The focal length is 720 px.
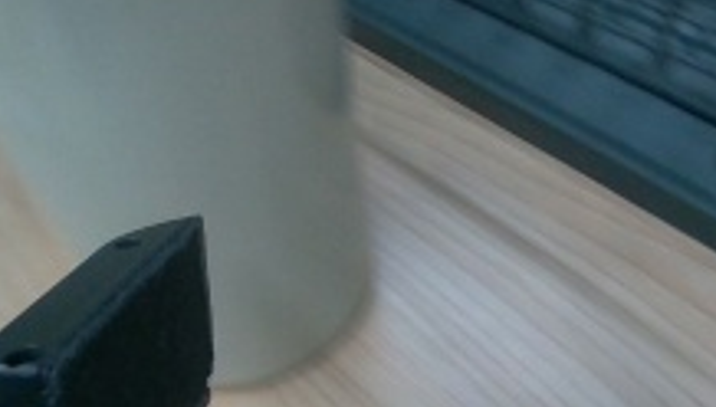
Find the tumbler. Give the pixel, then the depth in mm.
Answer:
(126,44), 118 mm

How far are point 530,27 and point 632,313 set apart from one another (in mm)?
112

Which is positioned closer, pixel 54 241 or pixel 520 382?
pixel 520 382

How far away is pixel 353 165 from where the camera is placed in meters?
0.177

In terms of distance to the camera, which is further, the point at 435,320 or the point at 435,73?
the point at 435,73

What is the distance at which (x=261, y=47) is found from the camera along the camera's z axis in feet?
0.428

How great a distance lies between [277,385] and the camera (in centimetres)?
19.8

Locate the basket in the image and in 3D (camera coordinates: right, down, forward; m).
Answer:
(651,44), at (0.102, -0.055, 0.239)

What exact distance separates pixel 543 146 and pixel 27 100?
0.556 ft

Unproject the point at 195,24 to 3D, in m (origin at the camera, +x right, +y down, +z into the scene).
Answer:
(-0.026, -0.029, 0.121)

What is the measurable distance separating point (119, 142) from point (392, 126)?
0.147m

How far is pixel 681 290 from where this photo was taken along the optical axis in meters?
0.203

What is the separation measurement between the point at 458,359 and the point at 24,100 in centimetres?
12.6

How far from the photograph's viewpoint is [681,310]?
19.9 centimetres

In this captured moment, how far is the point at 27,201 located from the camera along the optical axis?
0.260 m

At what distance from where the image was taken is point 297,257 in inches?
6.67

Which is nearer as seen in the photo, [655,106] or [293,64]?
[293,64]

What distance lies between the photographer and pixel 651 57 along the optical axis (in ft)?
0.774

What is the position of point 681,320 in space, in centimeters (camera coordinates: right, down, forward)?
(9.3, 3.4, 19.6)
